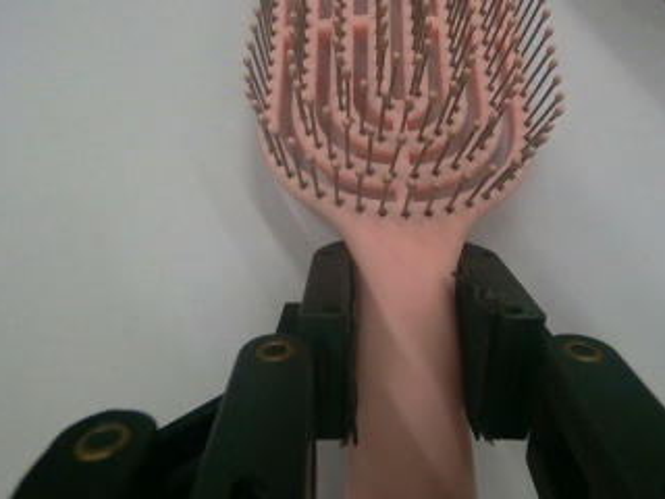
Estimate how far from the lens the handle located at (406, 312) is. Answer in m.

0.078 meters

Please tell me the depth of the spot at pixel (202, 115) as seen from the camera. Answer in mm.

131 millimeters

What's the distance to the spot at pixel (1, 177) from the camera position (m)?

0.125 meters

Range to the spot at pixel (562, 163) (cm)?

12.5 centimeters

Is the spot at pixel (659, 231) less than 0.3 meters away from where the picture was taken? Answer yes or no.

Yes

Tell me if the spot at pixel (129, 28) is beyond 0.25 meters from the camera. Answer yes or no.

No

